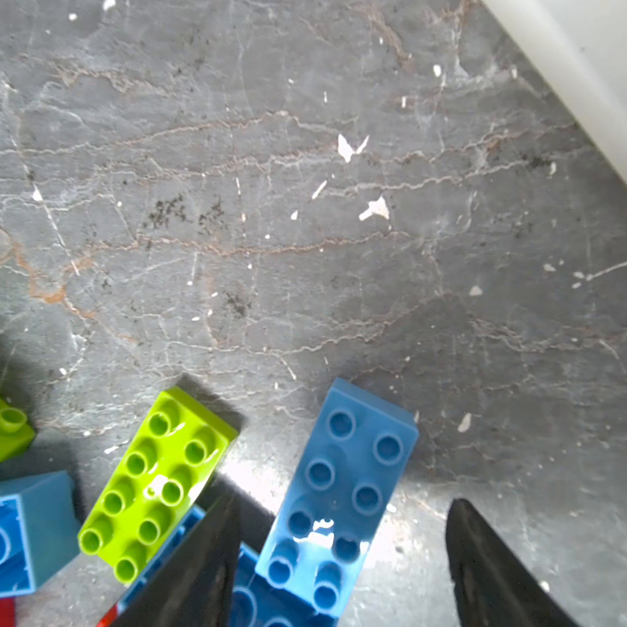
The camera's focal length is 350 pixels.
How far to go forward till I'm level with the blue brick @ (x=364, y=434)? Around 2.1 centimeters forward.
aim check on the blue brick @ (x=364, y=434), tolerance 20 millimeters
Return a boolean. True
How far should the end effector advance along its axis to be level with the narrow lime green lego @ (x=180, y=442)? Around 3.4 centimeters forward.
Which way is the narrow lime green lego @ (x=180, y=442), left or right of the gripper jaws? That's left.
